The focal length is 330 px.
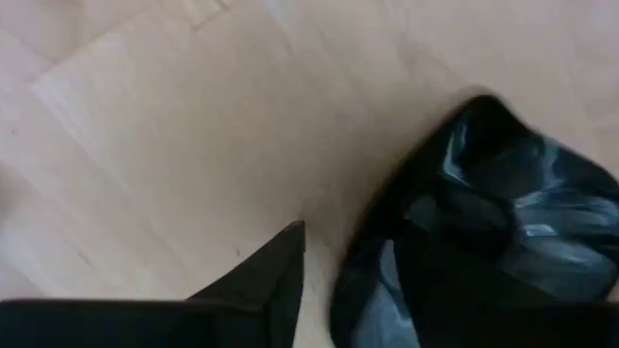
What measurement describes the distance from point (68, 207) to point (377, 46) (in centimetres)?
11.1

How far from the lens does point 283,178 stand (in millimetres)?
111

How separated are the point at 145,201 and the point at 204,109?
37 millimetres

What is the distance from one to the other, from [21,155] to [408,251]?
4.68 inches

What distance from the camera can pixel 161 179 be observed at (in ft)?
0.354

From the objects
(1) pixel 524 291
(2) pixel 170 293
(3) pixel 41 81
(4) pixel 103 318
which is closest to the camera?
(4) pixel 103 318

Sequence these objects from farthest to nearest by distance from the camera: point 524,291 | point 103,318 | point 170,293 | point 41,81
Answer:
point 170,293 → point 41,81 → point 524,291 → point 103,318

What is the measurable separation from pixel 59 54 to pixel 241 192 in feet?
0.210

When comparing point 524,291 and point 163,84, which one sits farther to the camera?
point 163,84

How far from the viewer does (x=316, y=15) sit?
0.094m

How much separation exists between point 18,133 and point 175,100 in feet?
0.156

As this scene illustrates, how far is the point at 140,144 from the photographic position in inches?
4.07

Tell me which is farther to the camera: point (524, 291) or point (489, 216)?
point (489, 216)

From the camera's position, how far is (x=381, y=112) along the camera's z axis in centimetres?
10.5

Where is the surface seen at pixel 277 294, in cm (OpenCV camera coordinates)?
(-0.6, 2.4, 6.5)

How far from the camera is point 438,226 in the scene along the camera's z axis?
106 millimetres

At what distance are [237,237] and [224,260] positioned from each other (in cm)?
1.1

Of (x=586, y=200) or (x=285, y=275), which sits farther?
(x=586, y=200)

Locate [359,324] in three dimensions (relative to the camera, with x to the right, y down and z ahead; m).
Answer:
(0.018, 0.056, 0.122)

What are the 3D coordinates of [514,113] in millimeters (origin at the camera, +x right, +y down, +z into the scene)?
(67, -20, 107)

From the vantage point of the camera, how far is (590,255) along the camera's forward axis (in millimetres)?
109

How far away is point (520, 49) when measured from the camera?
0.333 feet

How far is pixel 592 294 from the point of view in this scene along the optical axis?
0.365ft
